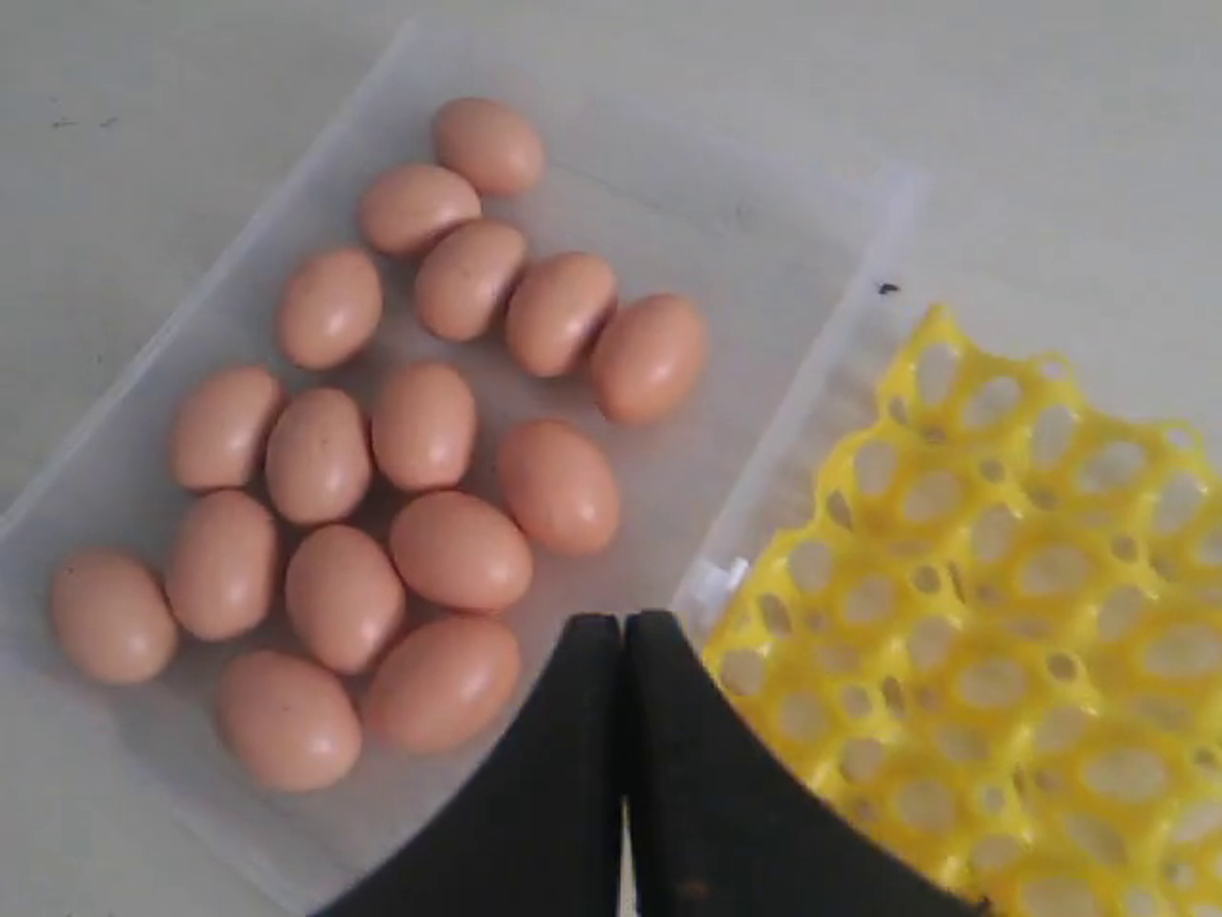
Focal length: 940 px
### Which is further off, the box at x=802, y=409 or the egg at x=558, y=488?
box

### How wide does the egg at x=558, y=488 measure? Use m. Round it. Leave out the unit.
0.04

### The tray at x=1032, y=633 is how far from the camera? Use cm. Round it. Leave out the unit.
33

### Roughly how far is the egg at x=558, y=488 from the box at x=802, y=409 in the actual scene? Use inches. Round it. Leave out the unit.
5

